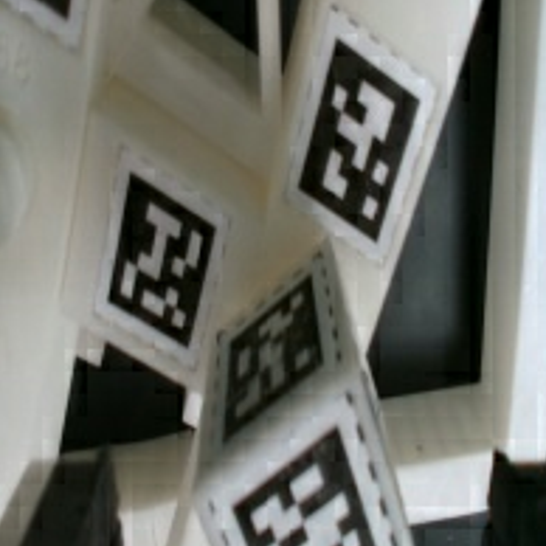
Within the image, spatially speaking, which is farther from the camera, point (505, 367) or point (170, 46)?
point (505, 367)

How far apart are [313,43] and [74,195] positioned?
0.178 ft

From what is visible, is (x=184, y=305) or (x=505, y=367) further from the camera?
(x=505, y=367)

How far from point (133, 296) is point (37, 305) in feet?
0.070

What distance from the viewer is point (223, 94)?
101 millimetres

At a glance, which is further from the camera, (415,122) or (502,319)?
(502,319)

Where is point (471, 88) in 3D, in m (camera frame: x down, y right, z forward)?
(-0.045, 0.087, 0.194)

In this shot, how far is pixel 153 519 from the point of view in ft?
0.665

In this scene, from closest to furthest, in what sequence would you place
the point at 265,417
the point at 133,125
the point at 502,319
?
the point at 265,417, the point at 133,125, the point at 502,319

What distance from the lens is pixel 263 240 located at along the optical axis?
0.101 m

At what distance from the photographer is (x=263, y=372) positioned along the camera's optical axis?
8.3 centimetres

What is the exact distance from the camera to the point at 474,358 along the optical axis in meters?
0.228

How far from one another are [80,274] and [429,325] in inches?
6.86

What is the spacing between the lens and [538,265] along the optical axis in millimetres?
186

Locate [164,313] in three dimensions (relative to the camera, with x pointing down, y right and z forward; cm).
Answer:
(0.5, -2.5, 10.4)

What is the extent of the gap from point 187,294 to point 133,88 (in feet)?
0.094

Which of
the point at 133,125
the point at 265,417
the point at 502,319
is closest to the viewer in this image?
the point at 265,417

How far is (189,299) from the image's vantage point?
0.104m

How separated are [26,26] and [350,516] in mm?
80

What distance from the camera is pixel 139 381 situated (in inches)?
8.57

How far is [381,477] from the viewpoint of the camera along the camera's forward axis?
0.074m

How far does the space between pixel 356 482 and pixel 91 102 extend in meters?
0.067

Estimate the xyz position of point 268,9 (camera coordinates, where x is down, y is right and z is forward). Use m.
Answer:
(-0.033, -0.001, 0.097)
